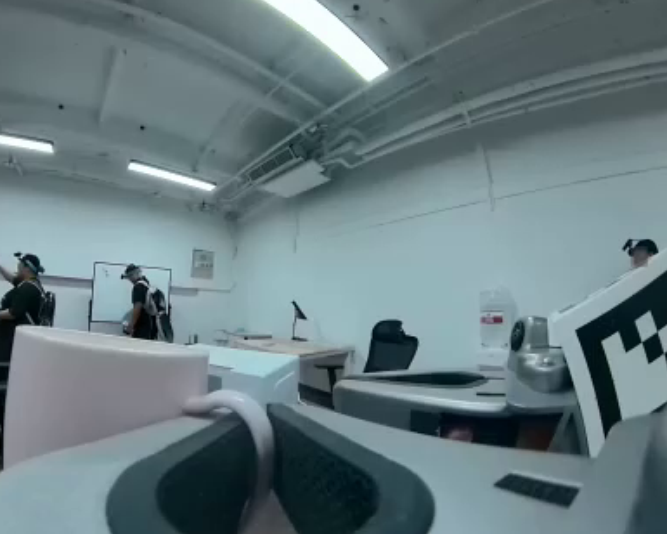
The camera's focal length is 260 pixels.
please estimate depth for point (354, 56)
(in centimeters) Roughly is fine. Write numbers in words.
One hundred sixty-one centimetres
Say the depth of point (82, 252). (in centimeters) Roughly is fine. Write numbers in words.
Two hundred eighty-five centimetres
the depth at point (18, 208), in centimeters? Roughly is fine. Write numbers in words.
Two hundred three centimetres
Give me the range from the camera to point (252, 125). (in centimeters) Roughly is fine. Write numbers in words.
Three hundred six centimetres
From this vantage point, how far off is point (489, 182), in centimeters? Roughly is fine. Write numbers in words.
Two hundred forty-six centimetres
